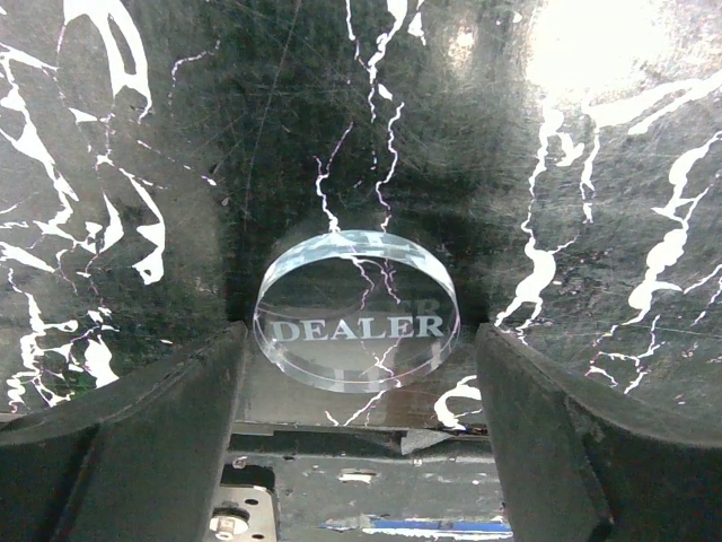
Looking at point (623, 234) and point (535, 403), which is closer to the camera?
point (535, 403)

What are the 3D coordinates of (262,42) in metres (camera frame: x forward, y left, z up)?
(0.094, 0.019, 0.044)

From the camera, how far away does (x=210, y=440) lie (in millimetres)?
119

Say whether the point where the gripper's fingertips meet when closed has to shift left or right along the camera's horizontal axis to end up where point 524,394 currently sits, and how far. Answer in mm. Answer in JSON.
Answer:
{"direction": "right", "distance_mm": 36}

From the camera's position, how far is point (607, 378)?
0.541 ft

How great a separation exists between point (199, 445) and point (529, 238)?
95 mm

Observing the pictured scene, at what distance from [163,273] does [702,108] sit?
13.6 cm

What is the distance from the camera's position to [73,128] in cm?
10.6

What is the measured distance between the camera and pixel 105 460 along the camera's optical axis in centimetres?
7.1

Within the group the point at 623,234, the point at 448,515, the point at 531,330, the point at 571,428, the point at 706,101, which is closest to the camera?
the point at 571,428

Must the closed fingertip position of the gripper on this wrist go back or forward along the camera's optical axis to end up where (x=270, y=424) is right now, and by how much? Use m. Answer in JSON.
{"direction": "forward", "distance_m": 0.052}

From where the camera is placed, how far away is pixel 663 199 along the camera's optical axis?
0.12 metres

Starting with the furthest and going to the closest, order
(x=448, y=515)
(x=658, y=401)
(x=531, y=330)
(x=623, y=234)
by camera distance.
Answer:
(x=448, y=515) → (x=658, y=401) → (x=531, y=330) → (x=623, y=234)

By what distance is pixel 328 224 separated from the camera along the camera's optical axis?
12.3cm

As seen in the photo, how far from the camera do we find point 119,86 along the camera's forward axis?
0.10 metres

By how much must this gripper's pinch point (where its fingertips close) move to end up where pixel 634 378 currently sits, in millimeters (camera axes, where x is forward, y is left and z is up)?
(16, -95, -18)

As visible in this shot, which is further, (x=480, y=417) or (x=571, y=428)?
(x=480, y=417)

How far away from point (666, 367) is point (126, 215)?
6.76 inches

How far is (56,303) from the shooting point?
141mm

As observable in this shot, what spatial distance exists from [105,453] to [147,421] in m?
0.01

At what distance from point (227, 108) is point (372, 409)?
117 mm

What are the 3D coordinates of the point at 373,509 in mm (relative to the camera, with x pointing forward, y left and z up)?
(241, -7, -119)

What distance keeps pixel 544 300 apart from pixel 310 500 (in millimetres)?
160

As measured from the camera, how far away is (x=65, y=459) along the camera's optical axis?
0.06 m

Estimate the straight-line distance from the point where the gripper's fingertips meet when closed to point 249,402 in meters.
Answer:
0.05

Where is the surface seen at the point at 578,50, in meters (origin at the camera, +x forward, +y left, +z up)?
(0.095, -0.043, 0.043)

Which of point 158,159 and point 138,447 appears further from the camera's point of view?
point 158,159
